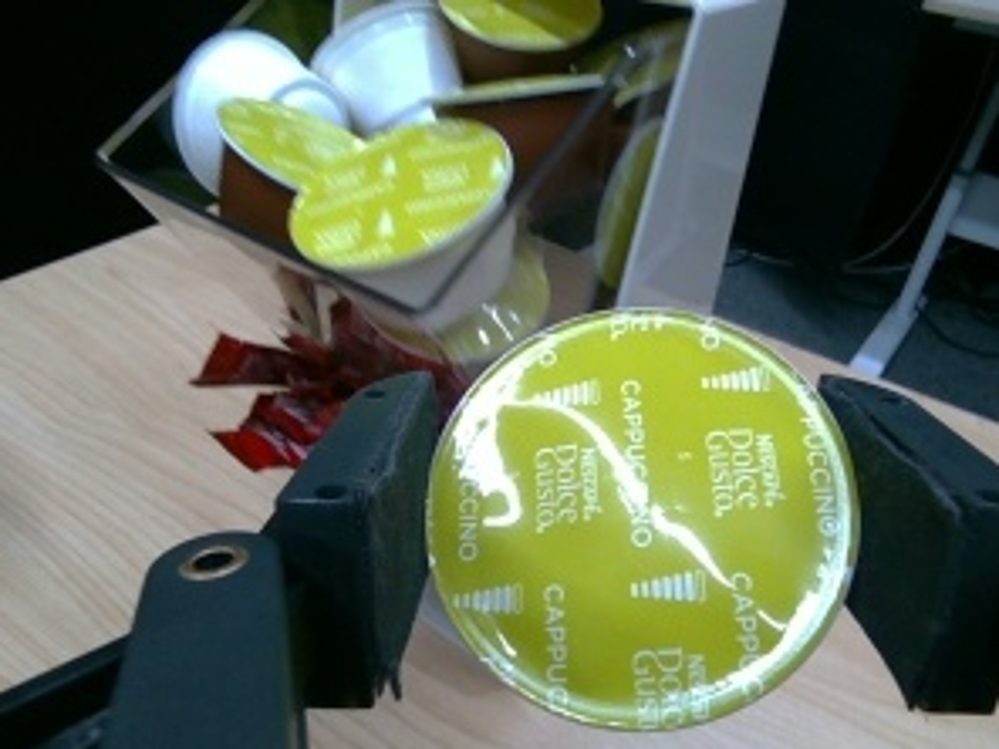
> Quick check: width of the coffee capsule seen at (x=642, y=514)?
46mm wide.
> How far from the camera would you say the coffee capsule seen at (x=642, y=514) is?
76mm, roughly.
